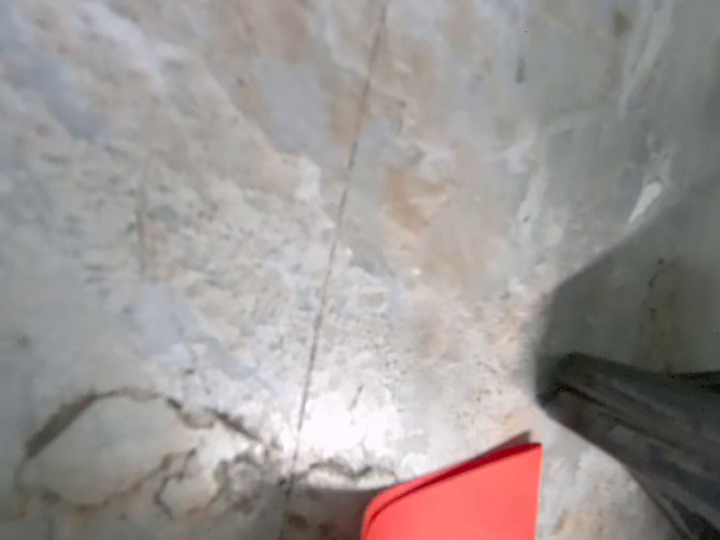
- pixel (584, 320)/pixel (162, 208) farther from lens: pixel (584, 320)
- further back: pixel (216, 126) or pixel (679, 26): pixel (679, 26)
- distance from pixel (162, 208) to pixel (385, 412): 4.4 cm
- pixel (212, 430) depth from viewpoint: 7.5 cm
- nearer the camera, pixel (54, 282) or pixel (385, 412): pixel (54, 282)
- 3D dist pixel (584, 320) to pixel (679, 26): 5.9 cm
